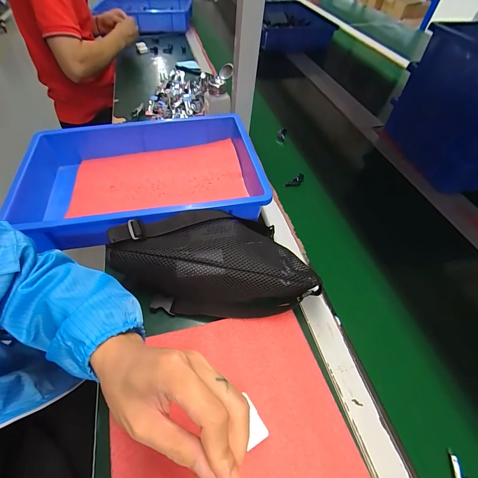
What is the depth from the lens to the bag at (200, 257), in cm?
39.8
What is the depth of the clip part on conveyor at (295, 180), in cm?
58.3
